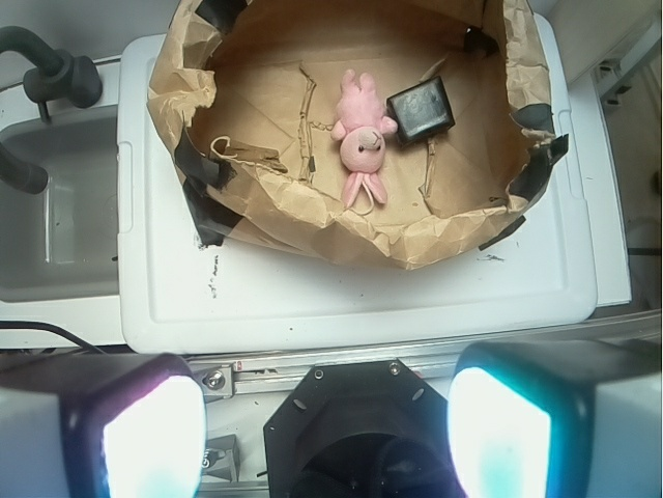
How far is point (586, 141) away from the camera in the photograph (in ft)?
0.945

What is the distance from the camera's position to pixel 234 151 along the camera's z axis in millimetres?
293

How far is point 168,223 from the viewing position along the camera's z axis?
29.0cm

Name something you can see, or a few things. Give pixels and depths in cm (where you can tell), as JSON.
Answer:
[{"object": "paper basin", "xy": [414, 242], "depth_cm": 18.4}, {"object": "grey sink", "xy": [52, 218]}, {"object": "white tray", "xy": [311, 301], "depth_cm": 28.0}, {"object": "wood chip", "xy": [251, 155]}]

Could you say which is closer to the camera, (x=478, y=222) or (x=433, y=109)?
(x=478, y=222)

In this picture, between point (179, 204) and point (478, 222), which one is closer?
point (478, 222)

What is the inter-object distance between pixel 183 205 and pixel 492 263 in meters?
0.265

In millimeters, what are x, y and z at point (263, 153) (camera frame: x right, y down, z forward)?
(-44, -86, 290)

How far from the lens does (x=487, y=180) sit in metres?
0.288

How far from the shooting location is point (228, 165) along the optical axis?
0.589ft

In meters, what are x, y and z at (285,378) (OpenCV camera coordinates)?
(-0.024, 0.100, 0.276)

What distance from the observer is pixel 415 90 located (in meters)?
0.276

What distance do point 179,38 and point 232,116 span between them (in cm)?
10.2

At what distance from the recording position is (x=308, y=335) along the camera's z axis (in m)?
0.278

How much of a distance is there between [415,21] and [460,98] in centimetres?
7.6

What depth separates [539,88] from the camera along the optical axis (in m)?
0.193

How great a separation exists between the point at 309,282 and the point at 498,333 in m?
0.162
